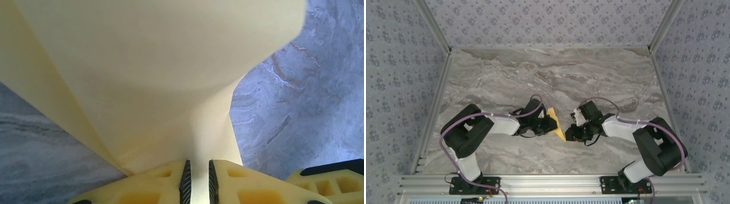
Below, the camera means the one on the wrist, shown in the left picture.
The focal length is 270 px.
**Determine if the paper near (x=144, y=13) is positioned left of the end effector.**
Yes

